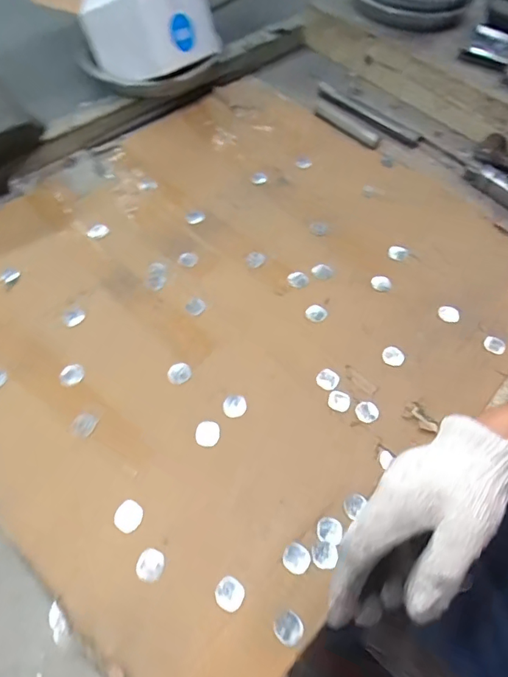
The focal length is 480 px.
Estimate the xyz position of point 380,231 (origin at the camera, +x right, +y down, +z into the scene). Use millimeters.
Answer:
(167, -141, 634)

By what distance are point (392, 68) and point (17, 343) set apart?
2.387 feet

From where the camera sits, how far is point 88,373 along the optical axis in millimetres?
514

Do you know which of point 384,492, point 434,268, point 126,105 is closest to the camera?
point 384,492

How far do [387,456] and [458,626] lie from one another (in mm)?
157

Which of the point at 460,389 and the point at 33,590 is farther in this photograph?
the point at 460,389

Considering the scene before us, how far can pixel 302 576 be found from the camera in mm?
416

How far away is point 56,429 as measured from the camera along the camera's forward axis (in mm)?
470

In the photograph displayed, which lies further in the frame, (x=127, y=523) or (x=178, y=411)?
(x=178, y=411)

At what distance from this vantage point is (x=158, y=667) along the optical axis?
0.380 meters

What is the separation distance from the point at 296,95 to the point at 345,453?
24.73 inches

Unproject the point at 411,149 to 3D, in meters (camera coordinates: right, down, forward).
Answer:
(0.243, -0.292, 0.743)

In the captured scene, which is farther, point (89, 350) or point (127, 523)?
point (89, 350)

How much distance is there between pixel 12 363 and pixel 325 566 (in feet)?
1.237

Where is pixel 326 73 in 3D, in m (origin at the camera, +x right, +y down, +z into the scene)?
(0.133, -0.484, 0.876)

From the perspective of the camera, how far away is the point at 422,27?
0.797 meters

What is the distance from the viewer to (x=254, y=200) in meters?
0.662

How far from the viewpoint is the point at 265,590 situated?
0.411 m

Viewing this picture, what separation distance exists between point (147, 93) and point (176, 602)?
702 mm

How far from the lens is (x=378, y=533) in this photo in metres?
0.332

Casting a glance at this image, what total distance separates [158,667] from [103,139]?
0.684 meters

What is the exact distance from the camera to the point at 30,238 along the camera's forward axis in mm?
616

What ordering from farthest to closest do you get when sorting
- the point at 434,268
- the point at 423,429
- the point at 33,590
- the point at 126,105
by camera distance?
1. the point at 126,105
2. the point at 434,268
3. the point at 423,429
4. the point at 33,590
